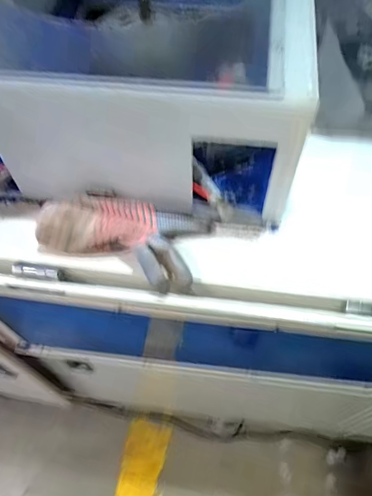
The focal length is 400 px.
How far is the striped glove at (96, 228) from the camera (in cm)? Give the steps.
Edges: (36, 225), (156, 225)
Physical span ~ 14.9 cm
Span in the image = 156 - 36 = 120 px
Distance from the camera = focal length * physical span / span in the image = 400 * 14.9 / 120 = 49.7 cm
